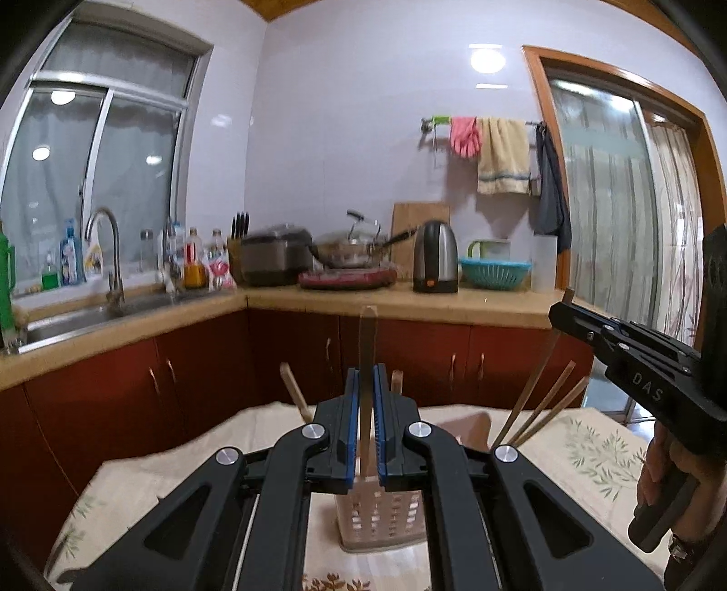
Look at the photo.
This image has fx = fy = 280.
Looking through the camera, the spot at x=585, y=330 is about 13.6 centimeters away.
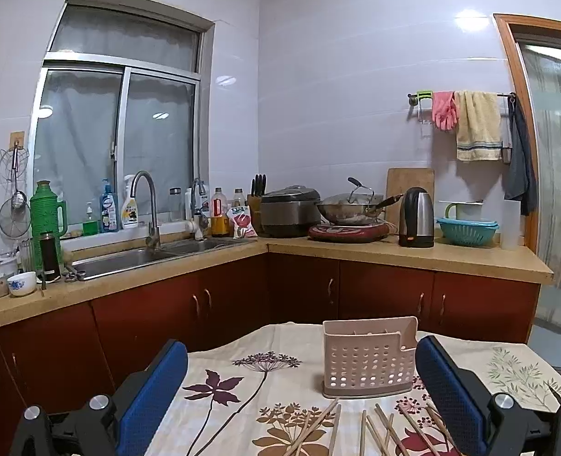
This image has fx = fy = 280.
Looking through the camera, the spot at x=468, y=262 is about 74.6 centimeters away.
